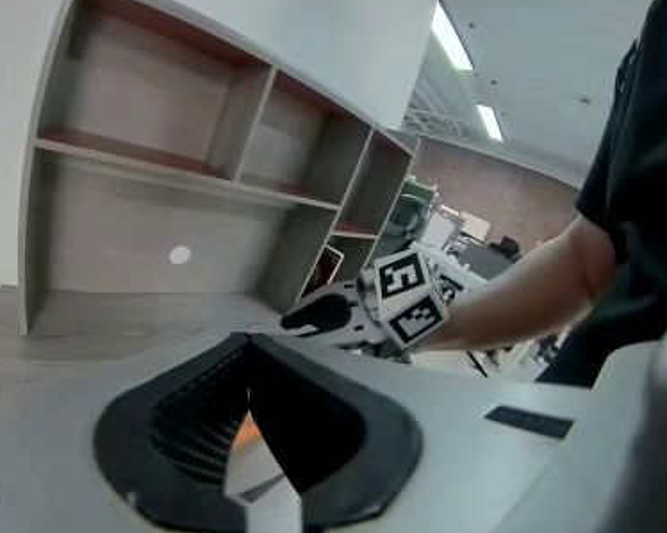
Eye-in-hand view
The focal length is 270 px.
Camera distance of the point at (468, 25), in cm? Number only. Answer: 197.0
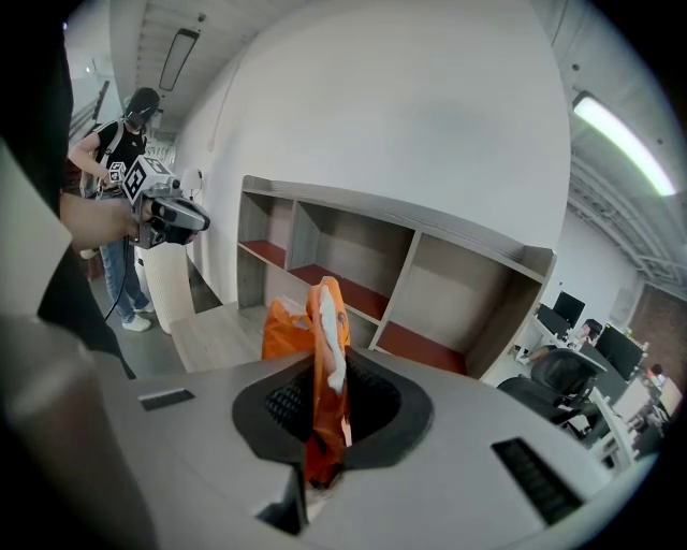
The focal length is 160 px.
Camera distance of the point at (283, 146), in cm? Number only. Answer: 55.4
